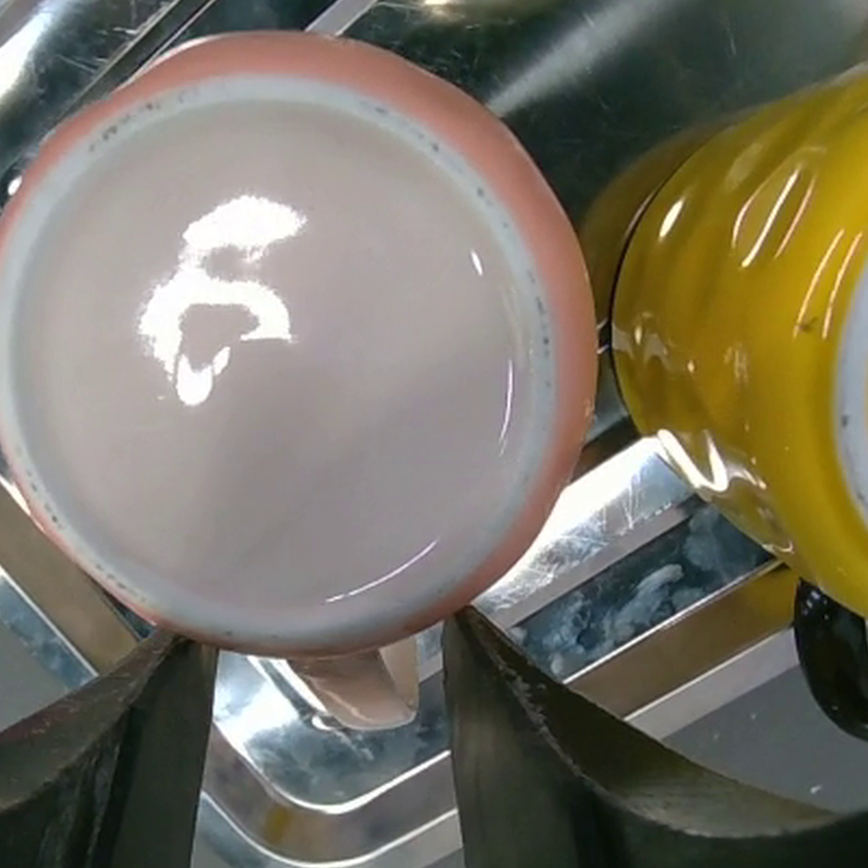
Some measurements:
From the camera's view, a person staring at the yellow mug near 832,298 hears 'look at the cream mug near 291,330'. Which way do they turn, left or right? Left.
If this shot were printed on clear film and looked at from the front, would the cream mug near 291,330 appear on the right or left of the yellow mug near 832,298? Left.
